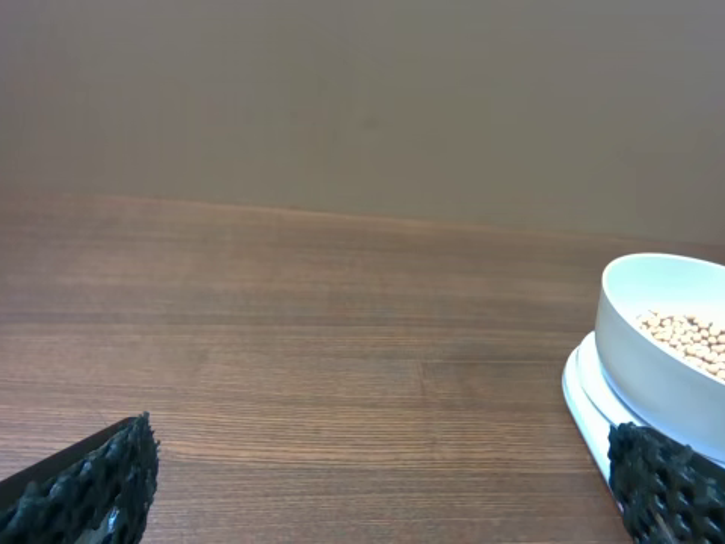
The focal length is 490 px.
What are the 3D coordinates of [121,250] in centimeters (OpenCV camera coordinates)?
(-22.9, -2.1, 48.3)

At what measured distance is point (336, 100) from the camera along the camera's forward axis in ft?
1.796

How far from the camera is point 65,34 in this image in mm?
506

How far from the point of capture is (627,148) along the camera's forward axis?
0.583 metres

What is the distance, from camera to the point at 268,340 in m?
0.385

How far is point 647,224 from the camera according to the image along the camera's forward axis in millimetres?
638

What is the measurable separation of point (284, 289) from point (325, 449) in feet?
0.597

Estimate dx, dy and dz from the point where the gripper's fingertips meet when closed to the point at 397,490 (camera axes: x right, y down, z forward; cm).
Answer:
(1.5, 9.1, 18.4)

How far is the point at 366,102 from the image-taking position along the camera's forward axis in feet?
1.801

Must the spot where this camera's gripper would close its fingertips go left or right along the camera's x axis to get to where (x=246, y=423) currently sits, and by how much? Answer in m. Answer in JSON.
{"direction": "left", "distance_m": 0.077}

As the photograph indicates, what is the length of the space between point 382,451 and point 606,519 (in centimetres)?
13.6

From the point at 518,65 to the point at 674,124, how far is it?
0.216m

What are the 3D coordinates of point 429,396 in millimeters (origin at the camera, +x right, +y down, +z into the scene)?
(48, 89, 348)

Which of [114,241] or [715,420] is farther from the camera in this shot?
[114,241]

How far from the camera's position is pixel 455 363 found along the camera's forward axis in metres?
0.382

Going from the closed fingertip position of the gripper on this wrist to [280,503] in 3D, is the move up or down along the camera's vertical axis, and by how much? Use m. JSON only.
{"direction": "down", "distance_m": 0.091}

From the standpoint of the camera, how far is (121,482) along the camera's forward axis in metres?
0.087

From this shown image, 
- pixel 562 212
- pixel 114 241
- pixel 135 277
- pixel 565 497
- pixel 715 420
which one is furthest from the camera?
pixel 562 212

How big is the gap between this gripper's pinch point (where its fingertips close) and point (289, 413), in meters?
0.240

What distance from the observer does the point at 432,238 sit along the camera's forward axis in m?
0.579

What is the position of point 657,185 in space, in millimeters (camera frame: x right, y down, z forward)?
(384, -113, 610)

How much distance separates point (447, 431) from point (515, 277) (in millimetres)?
243

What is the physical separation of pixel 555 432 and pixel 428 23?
0.417m

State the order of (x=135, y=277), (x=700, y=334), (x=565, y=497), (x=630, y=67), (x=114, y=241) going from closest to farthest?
(x=565, y=497)
(x=700, y=334)
(x=135, y=277)
(x=114, y=241)
(x=630, y=67)

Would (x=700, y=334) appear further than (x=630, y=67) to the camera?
No

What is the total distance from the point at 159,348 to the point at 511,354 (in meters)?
0.272

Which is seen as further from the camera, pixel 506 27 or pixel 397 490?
pixel 506 27
